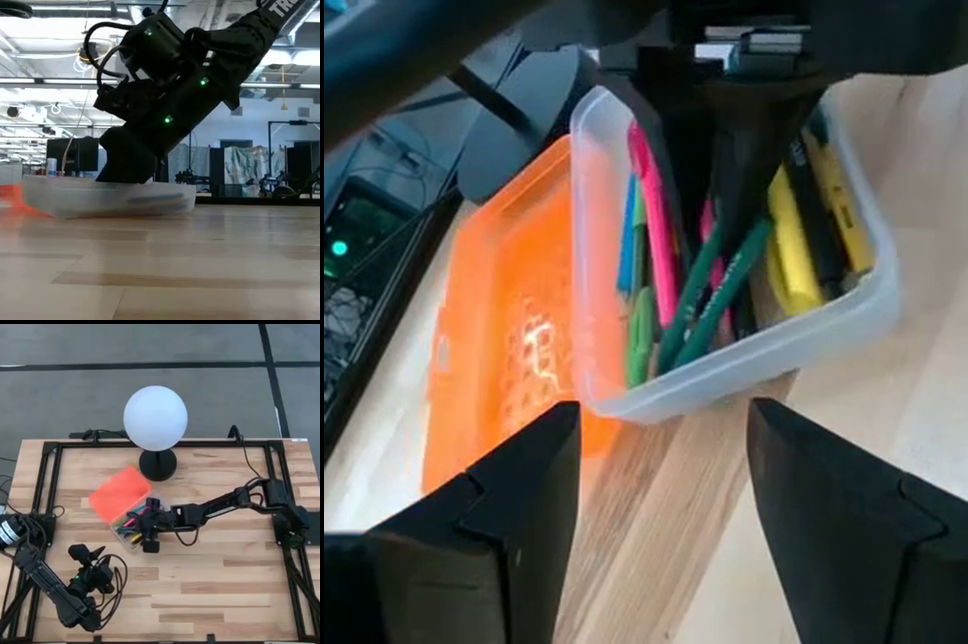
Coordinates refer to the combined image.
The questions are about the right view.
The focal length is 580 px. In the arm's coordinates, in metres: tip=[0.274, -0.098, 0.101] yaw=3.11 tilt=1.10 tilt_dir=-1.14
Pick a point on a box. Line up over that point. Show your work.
Box: at (754, 358)
Spot straight below the gripper: (892, 538)
Gap right in the picture ≈ -0.022 m
Gap up in the picture ≈ 0.059 m
Picture right, in the arm's axes = (cos(yaw), sin(yaw)) = (cos(3.11), sin(3.11)) = (-1.000, 0.032)
Picture up, in the arm's axes = (-sin(yaw), cos(yaw)) = (-0.032, -1.000)
Move = gap right × picture right + gap up × picture up = -0.022 × (-1.000, 0.032) + 0.059 × (-0.032, -1.000) = (0.020, -0.060) m
Target = tip + move = (0.274, -0.098) + (0.020, -0.060) = (0.294, -0.158) m
Length of the move = √(0.020² + (-0.060)²) = 0.063 m
Lined up to begin with (within 0.02 m)? 0.063 ≥ 0.02, so no
